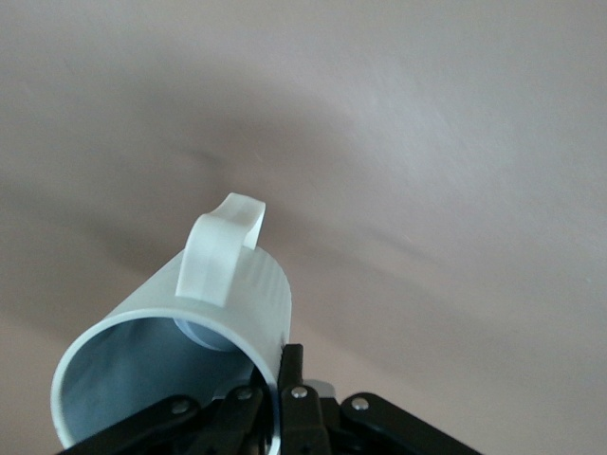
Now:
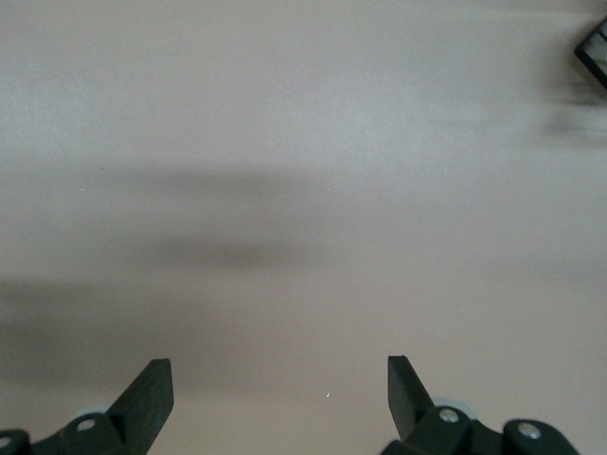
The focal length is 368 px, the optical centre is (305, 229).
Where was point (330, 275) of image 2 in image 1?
[352, 354]
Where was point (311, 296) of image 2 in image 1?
[312, 370]
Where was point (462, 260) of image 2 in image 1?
[545, 404]
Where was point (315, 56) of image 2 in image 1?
[486, 16]
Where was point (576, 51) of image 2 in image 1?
out of view
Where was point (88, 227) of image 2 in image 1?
[14, 147]
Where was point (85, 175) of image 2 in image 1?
[31, 64]
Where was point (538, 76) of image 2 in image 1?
out of view
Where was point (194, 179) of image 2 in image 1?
[206, 140]
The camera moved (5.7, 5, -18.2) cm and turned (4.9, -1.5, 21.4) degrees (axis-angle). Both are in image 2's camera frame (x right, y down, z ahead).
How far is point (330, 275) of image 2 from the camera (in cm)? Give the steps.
Same point in image 1: (352, 354)
Lens distortion: small
Corrected for the turn = (352, 354) rotated by (-4.9, 1.5, -21.4) degrees = (413, 361)
Shift in y = 361 - 275 = 86 px
Pixels from centre = 361 - 229 = 132 px
Depth = (focal length * move down - pixels from centre * move ahead) / shift = (368 * 5 - 132 * (-18.2)) / 86 = (1840 - (-2402.4)) / 86 = 4242.4 / 86 = 49.3 cm
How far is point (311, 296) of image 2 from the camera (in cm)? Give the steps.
Same point in image 1: (312, 370)
Lens distortion: small
Corrected for the turn = (312, 370) rotated by (-4.9, 1.5, -21.4) degrees = (381, 392)
Shift in y = 392 - 296 = 96 px
Pixels from centre = 392 - 229 = 163 px
Depth = (focal length * move down - pixels from centre * move ahead) / shift = (368 * 5 - 163 * (-18.2)) / 96 = (1840 - (-2966.6)) / 96 = 4806.6 / 96 = 50.1 cm
